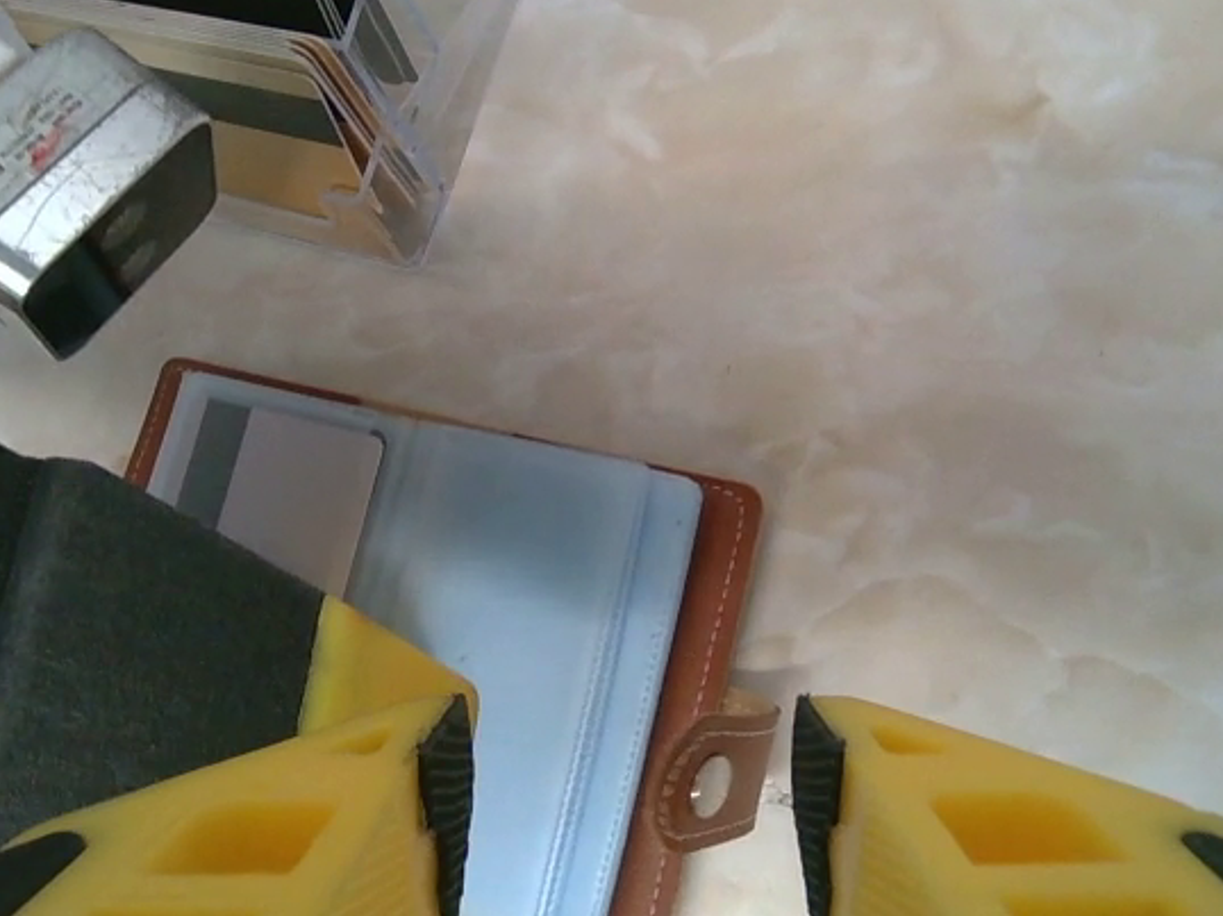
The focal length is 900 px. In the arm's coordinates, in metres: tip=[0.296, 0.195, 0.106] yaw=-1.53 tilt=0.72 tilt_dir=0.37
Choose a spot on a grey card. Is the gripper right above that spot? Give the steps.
Grey card: pixel (298, 496)
Spot straight below the gripper: (759, 673)
Gap right in the image ≈ -0.104 m
Gap up in the image ≈ 0.039 m
Image right, in the arm's axes = (cos(yaw), sin(yaw)) = (cos(-1.53), sin(-1.53)) = (0.041, -0.999)
Image up, in the arm's axes = (-sin(yaw), cos(yaw)) = (0.999, 0.041)
Move = gap right × image right + gap up × image up = -0.104 × (0.041, -0.999) + 0.039 × (0.999, 0.041) = (0.035, 0.105) m
Goal = tip + move = (0.296, 0.195) + (0.035, 0.105) = (0.331, 0.300) m
Distance to move = √(0.035² + 0.105²) = 0.111 m
Lined up (within 0.02 m)? 0.111 ≥ 0.02, so no
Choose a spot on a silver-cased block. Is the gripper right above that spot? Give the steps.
Silver-cased block: pixel (71, 189)
Spot straight below the gripper: (759, 673)
Gap right in the image ≈ -0.081 m
Gap up in the image ≈ 0.071 m
Image right, in the arm's axes = (cos(yaw), sin(yaw)) = (cos(-1.53), sin(-1.53)) = (0.041, -0.999)
Image up, in the arm's axes = (-sin(yaw), cos(yaw)) = (0.999, 0.041)
Move = gap right × image right + gap up × image up = -0.081 × (0.041, -0.999) + 0.071 × (0.999, 0.041) = (0.068, 0.084) m
Goal = tip + move = (0.296, 0.195) + (0.068, 0.084) = (0.364, 0.279) m
Distance to move = √(0.068² + 0.084²) = 0.108 m
Lined up (within 0.02 m)? 0.108 ≥ 0.02, so no
